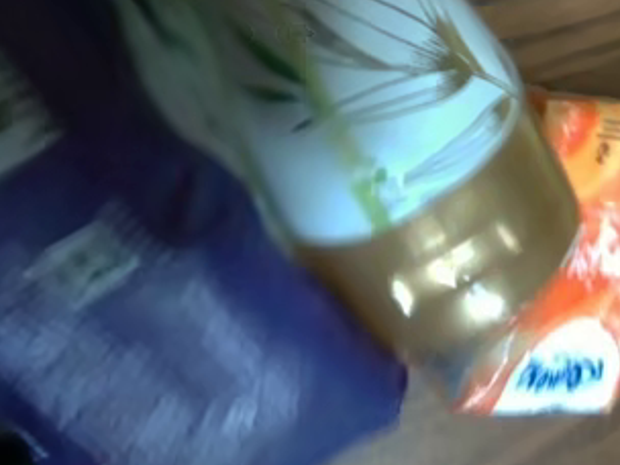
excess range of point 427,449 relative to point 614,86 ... 3.8 centimeters.
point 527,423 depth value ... 19.6 centimeters.
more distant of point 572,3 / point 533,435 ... Point 533,435.
